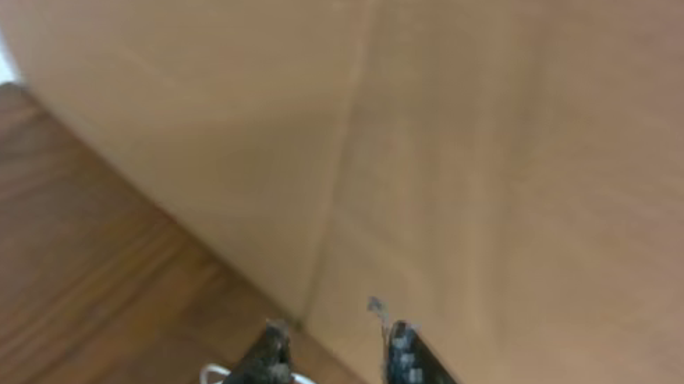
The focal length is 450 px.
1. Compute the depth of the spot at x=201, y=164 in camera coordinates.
317mm
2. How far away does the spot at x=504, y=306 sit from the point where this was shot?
206mm
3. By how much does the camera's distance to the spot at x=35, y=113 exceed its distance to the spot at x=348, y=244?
201mm
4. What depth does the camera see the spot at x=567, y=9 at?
128mm
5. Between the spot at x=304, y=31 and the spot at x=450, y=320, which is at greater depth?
the spot at x=450, y=320
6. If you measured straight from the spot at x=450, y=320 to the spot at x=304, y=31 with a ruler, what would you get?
161mm
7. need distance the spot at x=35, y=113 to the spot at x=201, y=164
269mm
